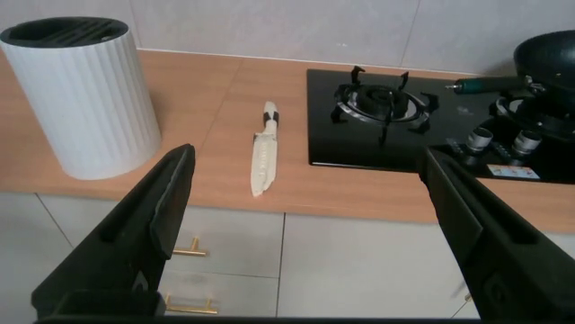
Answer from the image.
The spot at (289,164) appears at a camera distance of 19.9in.
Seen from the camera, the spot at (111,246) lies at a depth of 3.0in.
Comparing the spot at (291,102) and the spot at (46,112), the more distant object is the spot at (291,102).
